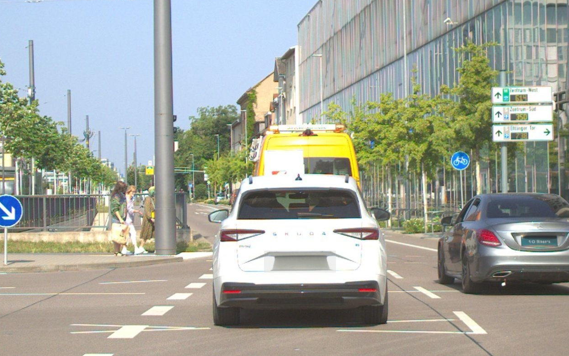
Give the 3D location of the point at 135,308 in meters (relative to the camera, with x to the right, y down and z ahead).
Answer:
(-1.83, 1.59, 19.06)

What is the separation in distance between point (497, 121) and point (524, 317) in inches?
1340

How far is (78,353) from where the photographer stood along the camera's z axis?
537 inches

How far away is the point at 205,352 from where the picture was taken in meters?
13.7

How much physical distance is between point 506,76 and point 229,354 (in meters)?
39.4

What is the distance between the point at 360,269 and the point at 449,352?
1.82 meters

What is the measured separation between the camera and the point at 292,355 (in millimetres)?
13534

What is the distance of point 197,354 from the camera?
1354 cm

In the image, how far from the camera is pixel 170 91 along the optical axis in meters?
35.3

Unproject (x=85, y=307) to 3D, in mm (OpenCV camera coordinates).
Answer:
(-2443, 1584, 19086)

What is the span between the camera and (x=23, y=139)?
70356 millimetres

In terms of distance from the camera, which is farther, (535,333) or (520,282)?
(520,282)

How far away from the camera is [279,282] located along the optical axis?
15153mm

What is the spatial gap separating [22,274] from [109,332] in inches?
471

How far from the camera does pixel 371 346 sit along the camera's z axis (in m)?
14.4

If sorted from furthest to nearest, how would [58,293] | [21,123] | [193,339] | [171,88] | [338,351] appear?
[21,123] > [171,88] > [58,293] > [193,339] > [338,351]

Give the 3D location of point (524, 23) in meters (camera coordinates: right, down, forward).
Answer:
(9.63, -6.15, 62.78)

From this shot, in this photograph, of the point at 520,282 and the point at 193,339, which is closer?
the point at 193,339

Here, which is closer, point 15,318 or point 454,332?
point 454,332

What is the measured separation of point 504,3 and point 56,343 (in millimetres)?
54050

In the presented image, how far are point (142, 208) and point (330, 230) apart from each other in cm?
1929

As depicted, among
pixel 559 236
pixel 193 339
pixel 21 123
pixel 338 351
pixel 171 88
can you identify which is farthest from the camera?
pixel 21 123

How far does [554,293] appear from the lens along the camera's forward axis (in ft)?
71.0
